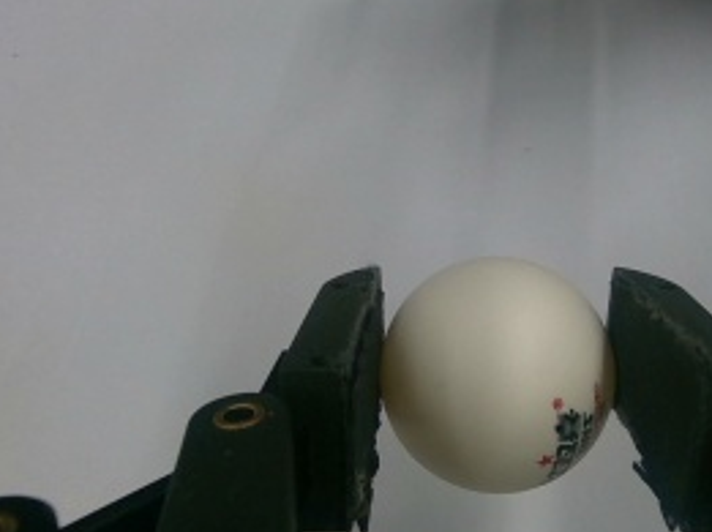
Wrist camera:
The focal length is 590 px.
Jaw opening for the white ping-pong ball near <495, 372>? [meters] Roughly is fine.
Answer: I'd put it at 0.03 meters.
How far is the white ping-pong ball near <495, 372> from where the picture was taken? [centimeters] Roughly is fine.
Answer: Roughly 7 centimeters from the viewpoint.
